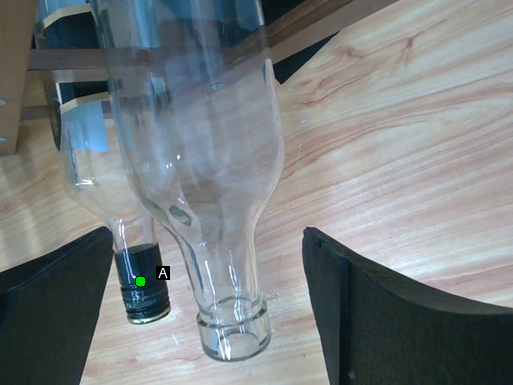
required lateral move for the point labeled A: Left
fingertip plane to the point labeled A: 1.3 cm
